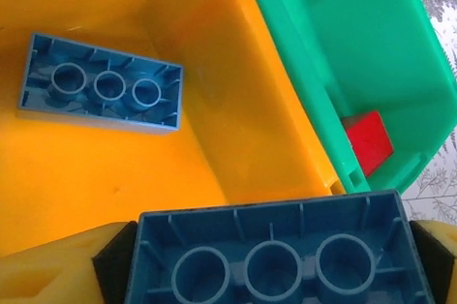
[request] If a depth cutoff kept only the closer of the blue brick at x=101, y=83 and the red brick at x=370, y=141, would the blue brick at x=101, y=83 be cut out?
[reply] no
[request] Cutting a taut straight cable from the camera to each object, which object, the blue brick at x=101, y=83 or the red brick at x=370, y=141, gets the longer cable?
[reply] the red brick
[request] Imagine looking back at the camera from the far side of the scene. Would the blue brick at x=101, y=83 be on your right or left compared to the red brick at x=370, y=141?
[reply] right
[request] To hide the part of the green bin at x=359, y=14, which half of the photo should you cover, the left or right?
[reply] right
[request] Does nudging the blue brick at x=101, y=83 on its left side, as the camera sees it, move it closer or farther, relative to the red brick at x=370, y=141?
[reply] closer
